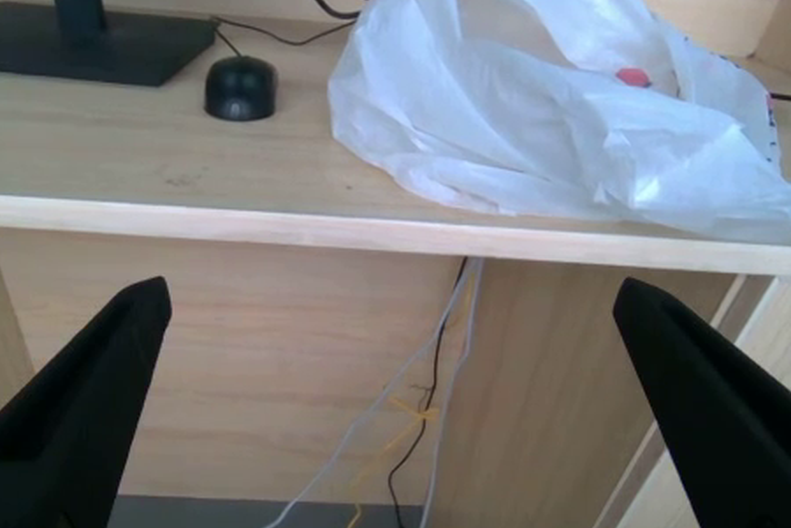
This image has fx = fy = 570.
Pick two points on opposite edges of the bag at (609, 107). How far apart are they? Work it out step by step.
Actual span ≈ 27.6 cm
Opposite edges: (333, 77), (773, 125)
Span in pixels = √((773 - 333)² + (125 - 77)²) = 443 px
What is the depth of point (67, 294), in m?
0.869
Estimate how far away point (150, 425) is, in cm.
105.8
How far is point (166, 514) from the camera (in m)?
1.129
